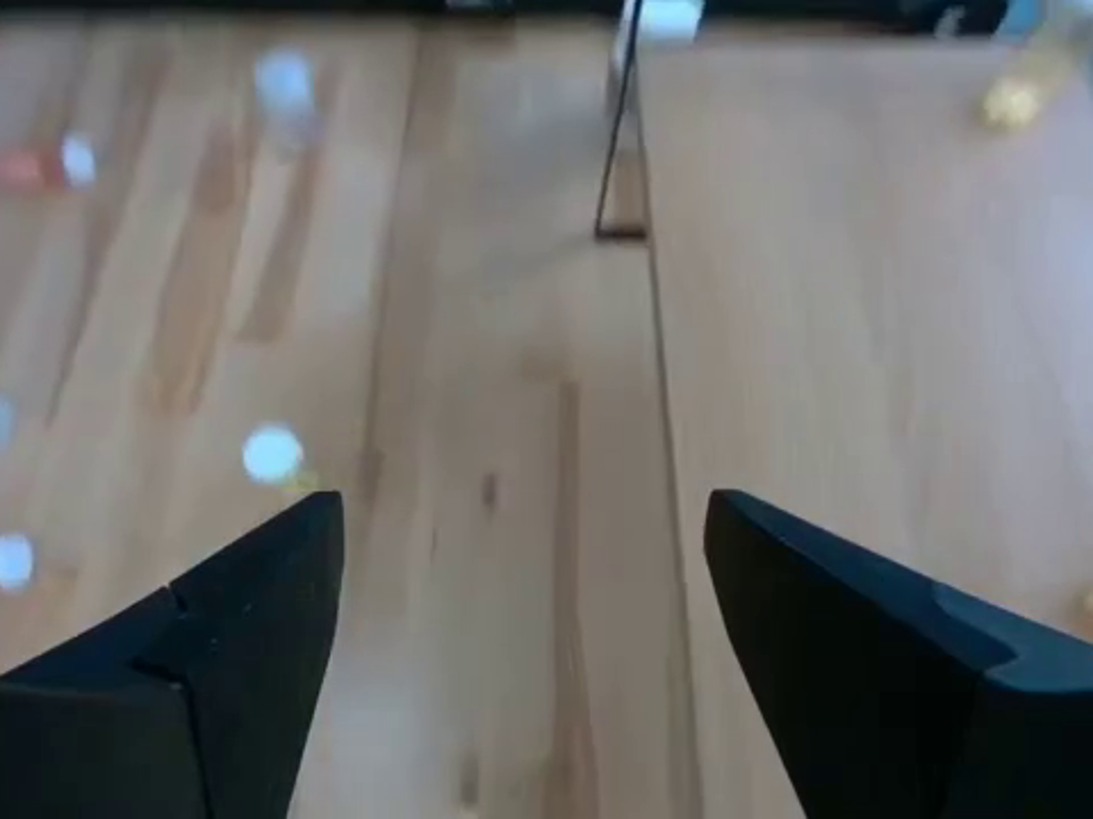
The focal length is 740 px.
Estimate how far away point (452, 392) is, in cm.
42.7
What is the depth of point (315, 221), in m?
0.480
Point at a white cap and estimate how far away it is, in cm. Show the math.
Pixel: (274, 453)
Endpoints: (273, 424), (273, 483)
Span in the image = 483 - 424 = 59 px
True span ≈ 3.4 cm
Distance = focal length * true span / span in the image = 740 * 3.4 / 59 = 42.6 cm
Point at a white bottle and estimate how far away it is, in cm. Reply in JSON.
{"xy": [1057, 53], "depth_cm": 27.6}
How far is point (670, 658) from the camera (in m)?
0.363
